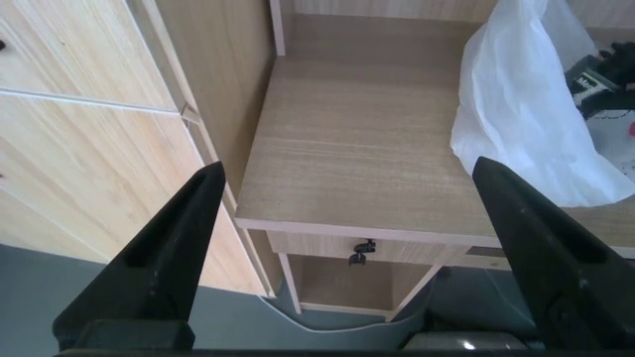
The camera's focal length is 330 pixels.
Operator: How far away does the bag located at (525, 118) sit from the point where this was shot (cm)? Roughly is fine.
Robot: 36 cm
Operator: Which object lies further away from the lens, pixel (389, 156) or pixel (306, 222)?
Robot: Pixel (389, 156)
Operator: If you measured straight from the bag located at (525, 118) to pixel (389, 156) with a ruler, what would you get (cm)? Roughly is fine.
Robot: 16 cm
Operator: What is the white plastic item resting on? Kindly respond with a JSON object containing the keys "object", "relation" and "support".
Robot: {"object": "white plastic item", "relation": "on", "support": "wood-grain surface"}
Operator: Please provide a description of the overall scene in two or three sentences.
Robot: The photo looks down at light wood-grain furniture, including a desk-like surface with a drawer and an open compartment beneath it, beside a cabinet with pale wooden fronts. A crumpled white, translucent plastic item rests on the surface near some dark objects at the right edge. Two dark gripper fingers extend into the view from the lower left and lower right, and the floor is grey.
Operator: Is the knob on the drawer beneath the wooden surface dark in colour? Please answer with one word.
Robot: Yes
